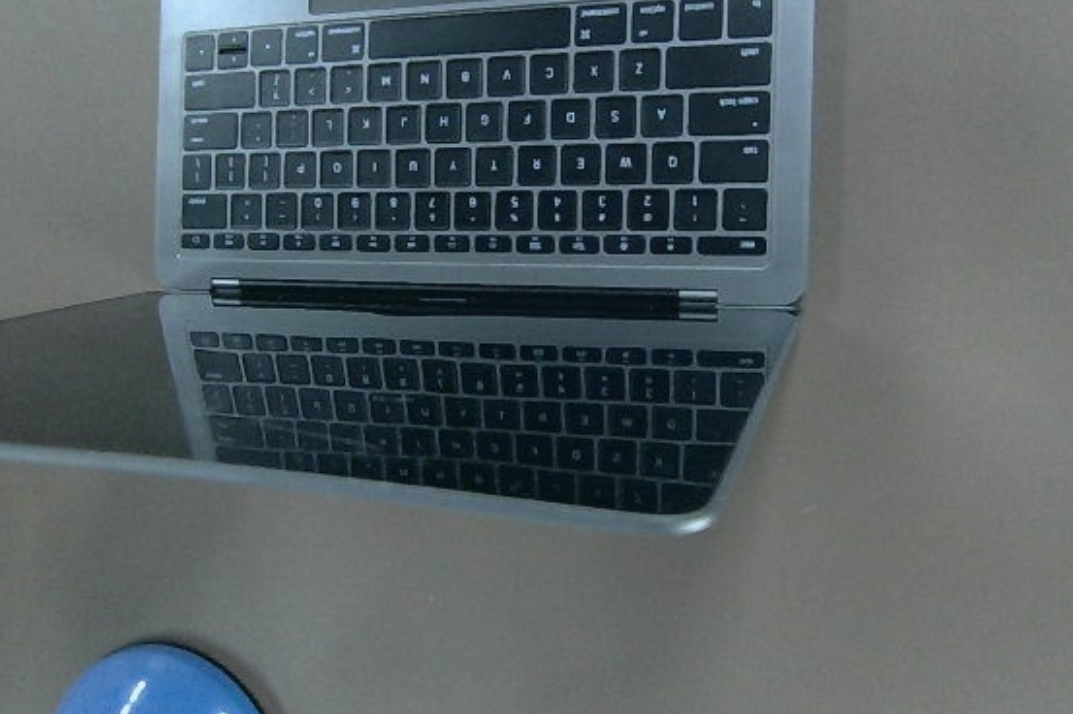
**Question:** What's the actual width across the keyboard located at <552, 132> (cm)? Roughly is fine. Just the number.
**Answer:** 10

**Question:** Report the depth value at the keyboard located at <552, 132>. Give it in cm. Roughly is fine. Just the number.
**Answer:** 37

